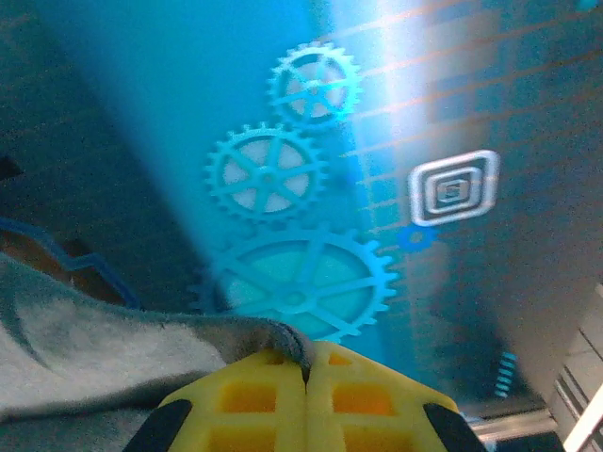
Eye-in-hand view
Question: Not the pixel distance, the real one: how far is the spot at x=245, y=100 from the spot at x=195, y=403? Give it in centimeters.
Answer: 29.5 cm.

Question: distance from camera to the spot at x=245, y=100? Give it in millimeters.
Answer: 320 mm.

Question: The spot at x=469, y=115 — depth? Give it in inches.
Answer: 13.6 in.

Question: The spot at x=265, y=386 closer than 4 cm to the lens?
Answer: No.

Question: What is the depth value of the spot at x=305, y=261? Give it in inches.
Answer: 18.3 in.

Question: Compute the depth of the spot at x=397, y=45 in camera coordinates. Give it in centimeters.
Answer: 29.9 cm.

